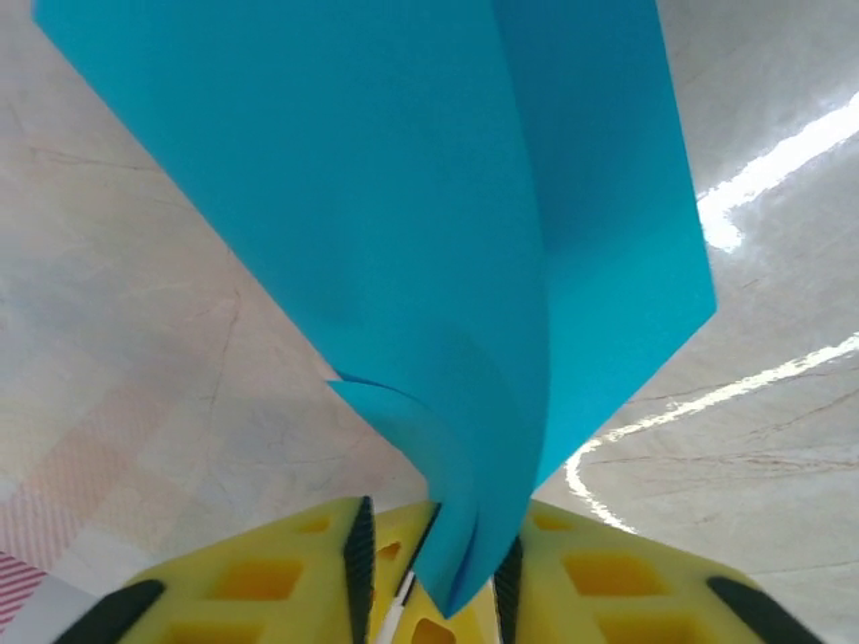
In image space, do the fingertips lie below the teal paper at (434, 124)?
yes
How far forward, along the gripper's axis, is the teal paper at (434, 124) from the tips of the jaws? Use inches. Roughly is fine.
about 1 in
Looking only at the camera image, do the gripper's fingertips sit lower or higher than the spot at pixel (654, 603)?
higher
